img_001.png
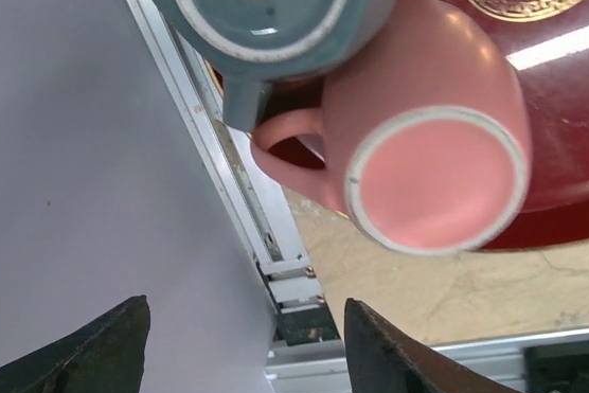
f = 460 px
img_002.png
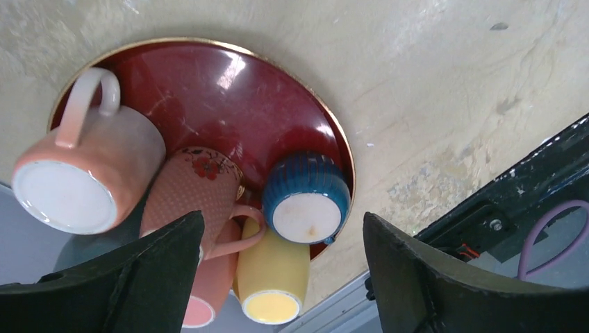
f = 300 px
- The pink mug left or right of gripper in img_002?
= left
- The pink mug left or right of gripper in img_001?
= right
